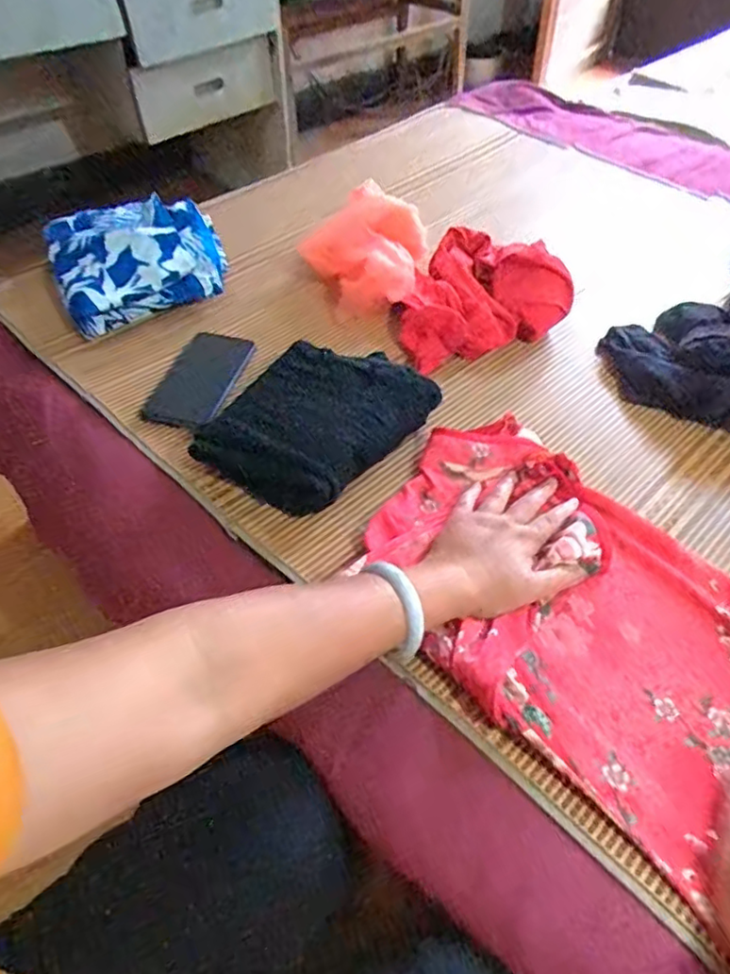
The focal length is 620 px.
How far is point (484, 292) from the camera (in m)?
0.758
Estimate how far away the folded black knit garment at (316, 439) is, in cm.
65.1
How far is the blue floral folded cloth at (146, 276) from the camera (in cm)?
84.1
